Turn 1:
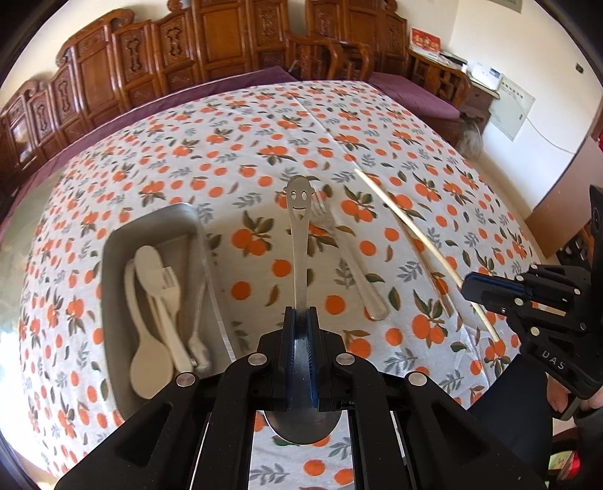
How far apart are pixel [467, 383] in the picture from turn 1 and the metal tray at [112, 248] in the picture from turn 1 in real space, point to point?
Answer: 42.8 cm
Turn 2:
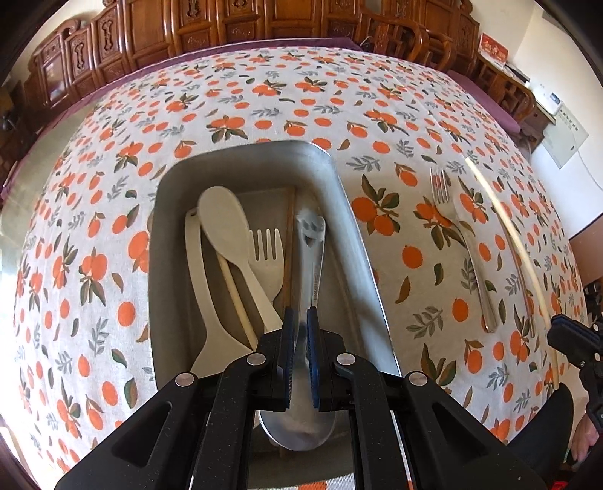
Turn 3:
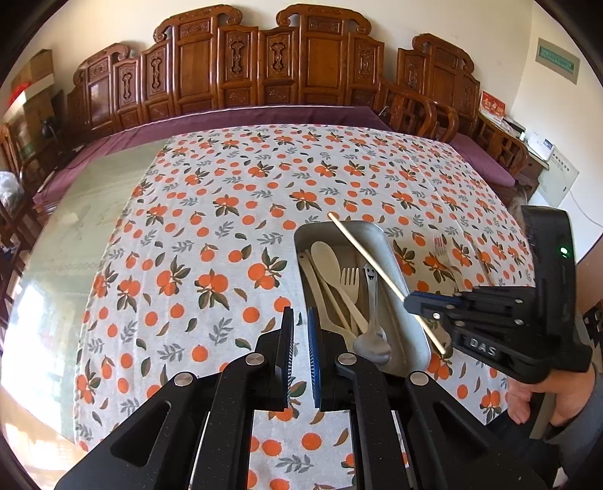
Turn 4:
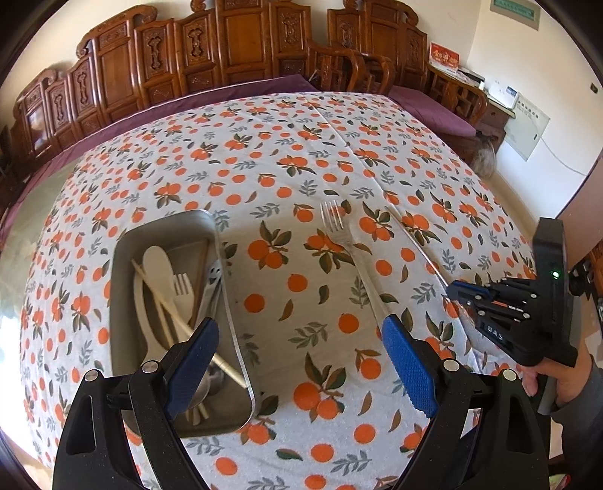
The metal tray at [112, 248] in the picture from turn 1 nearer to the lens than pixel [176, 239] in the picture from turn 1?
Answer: Yes
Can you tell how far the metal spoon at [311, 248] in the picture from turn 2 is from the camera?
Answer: 16.8 cm
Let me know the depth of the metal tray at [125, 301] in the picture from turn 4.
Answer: 18.4 cm
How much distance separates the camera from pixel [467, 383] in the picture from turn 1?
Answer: 18.0 cm
